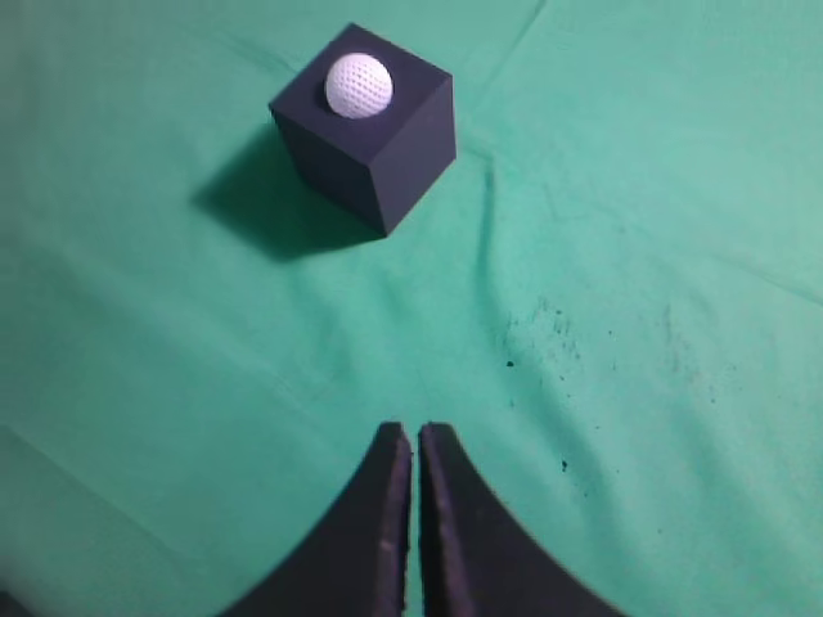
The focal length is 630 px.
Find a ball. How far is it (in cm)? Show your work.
Position in the image: (359, 86)
Edges: (324, 86), (392, 86)
Apparent span = 392 - 324 = 68 px
Real span ≈ 4.0 cm
Distance from the camera = focal length * real span / apparent span = 630 * 4.0 / 68 = 37.1 cm
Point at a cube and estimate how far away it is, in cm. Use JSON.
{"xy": [386, 143], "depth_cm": 36.0}
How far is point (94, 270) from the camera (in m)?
0.439
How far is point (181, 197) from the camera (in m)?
0.460
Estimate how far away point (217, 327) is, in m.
0.411
